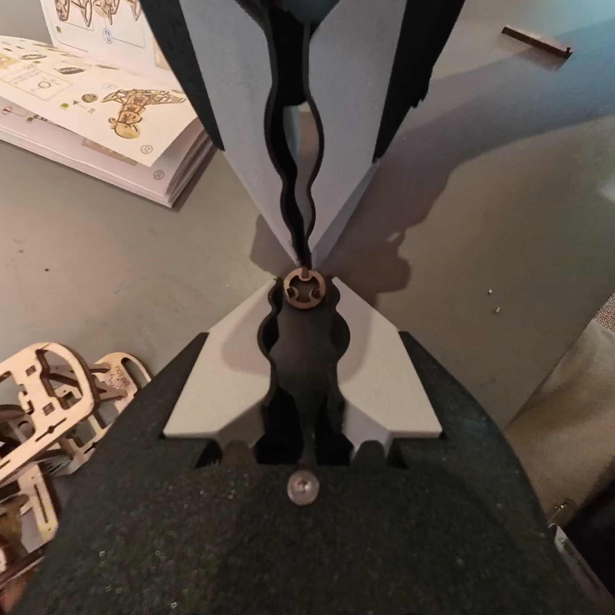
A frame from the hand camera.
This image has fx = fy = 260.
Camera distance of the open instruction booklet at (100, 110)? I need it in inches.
About 6.0 in
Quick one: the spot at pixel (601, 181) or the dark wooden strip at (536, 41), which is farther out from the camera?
The dark wooden strip at (536, 41)
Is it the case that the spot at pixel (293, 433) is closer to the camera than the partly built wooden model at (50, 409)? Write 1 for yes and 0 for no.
0
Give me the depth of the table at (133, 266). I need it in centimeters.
About 16.0 cm
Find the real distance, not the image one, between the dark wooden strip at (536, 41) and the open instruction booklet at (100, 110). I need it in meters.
About 0.308 m
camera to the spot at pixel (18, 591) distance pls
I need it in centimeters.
About 9.4 cm
